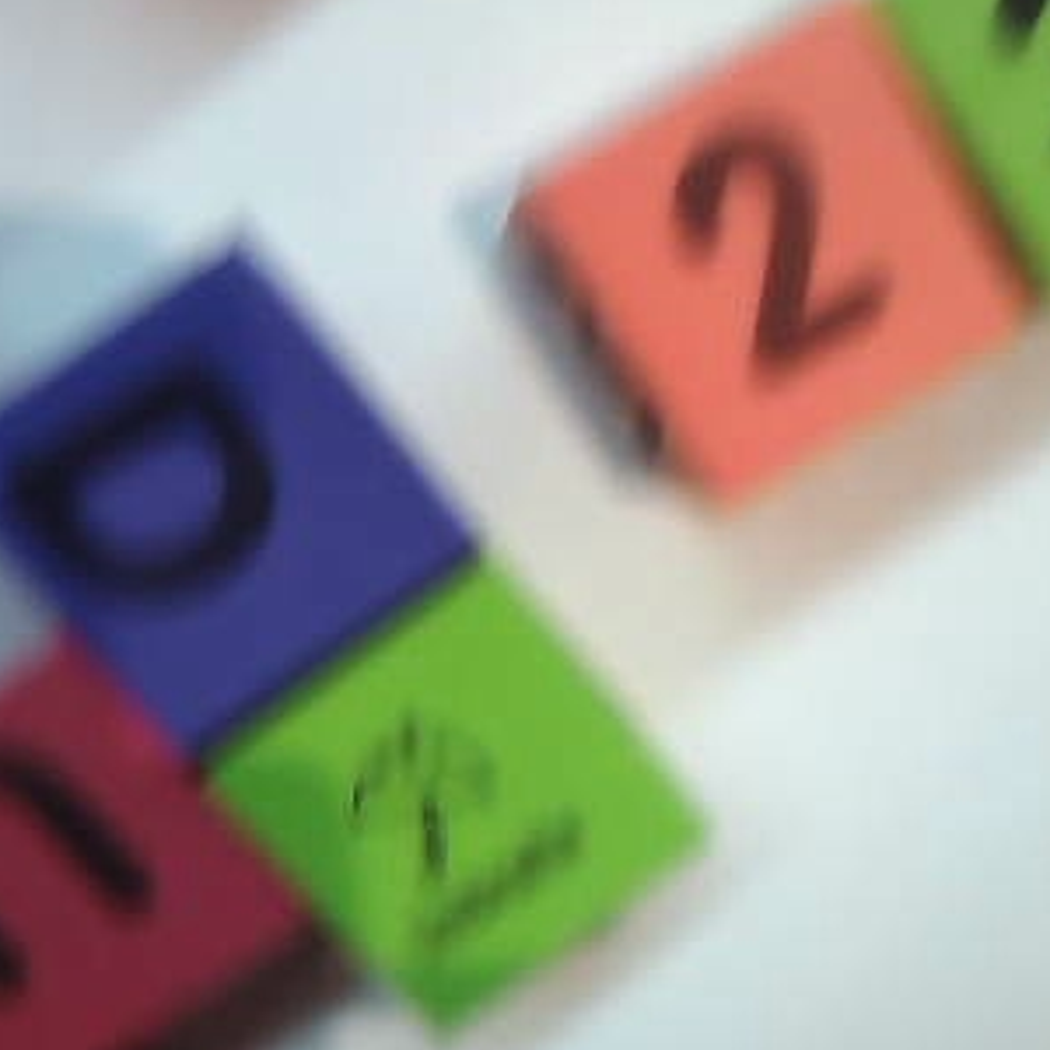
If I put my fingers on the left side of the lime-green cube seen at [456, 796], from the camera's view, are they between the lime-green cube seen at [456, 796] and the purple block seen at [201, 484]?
Yes
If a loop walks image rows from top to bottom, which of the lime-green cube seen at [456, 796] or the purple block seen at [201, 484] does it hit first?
The purple block
